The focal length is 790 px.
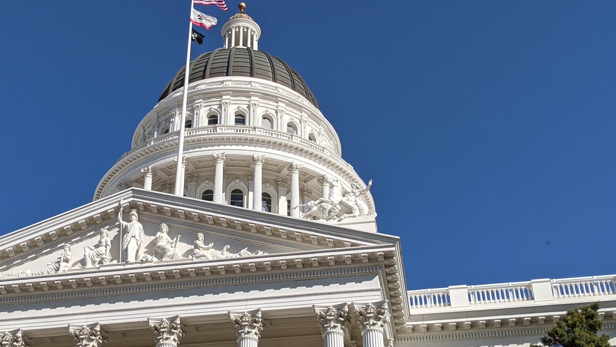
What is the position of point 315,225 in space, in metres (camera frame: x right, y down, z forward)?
(0.25, 1.75, 26.84)

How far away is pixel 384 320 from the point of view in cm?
2544

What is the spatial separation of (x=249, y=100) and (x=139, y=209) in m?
26.6

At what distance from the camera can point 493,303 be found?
32063 millimetres

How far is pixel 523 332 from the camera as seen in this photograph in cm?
3092

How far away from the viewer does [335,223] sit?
91.4 ft

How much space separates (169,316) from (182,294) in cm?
89

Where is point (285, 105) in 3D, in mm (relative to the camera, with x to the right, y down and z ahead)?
(-1605, -4777, 55819)

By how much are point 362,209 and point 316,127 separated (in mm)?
29495

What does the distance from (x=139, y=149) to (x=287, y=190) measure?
33.6 feet

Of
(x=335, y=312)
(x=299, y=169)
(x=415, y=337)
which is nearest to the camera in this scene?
(x=335, y=312)

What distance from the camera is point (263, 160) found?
5010cm

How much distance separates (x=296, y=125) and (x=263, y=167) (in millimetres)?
6834

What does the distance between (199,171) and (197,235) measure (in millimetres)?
23064

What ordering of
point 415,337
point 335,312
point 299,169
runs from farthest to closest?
1. point 299,169
2. point 415,337
3. point 335,312

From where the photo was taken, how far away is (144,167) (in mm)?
50453

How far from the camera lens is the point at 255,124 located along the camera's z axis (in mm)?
53233

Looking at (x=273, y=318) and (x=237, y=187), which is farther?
(x=237, y=187)

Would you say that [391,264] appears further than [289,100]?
No

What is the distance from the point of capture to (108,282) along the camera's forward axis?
89.1ft

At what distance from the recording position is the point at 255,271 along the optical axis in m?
26.7

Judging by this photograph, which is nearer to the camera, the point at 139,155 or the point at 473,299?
the point at 473,299

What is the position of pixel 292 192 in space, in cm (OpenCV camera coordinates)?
(-97, 122, 4951)
